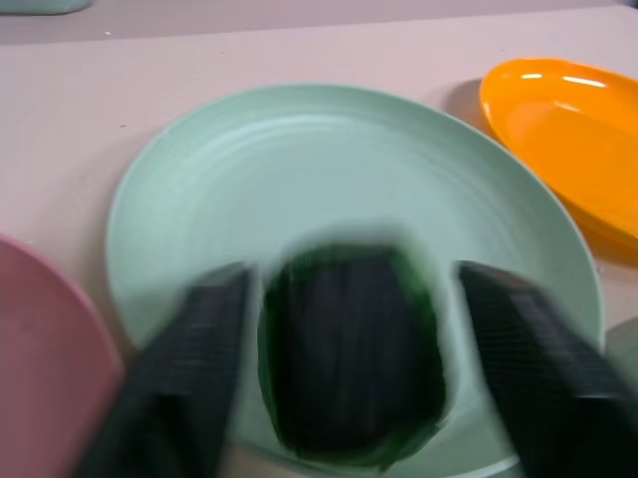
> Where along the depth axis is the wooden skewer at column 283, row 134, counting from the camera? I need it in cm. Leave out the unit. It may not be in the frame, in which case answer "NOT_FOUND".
NOT_FOUND
> Find the mint plate and give the pixel. It may not be in the frame, in which case answer "NOT_FOUND".
column 329, row 169
